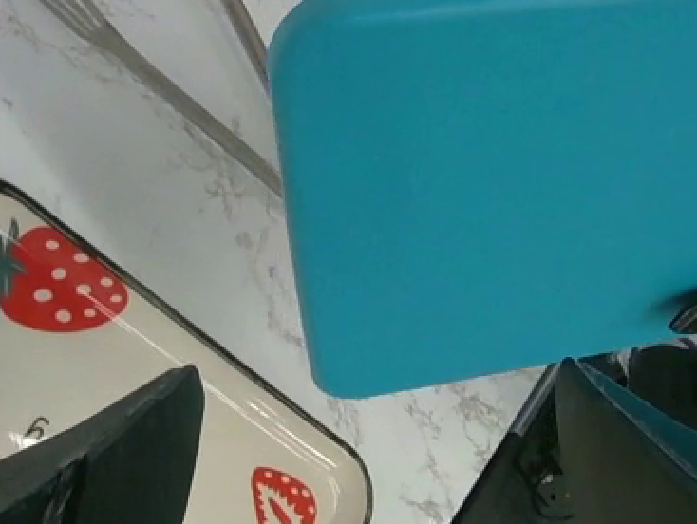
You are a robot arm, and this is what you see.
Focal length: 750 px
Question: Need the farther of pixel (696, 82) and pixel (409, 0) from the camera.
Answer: Pixel (696, 82)

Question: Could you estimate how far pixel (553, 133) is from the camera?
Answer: 210 millimeters

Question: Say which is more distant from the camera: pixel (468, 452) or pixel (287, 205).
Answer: Pixel (468, 452)

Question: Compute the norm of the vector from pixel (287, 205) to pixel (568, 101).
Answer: 84 millimeters

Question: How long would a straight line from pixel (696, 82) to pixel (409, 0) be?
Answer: 89 millimeters

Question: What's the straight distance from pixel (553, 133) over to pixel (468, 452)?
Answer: 461 millimeters

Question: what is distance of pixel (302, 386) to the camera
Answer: 537 millimeters

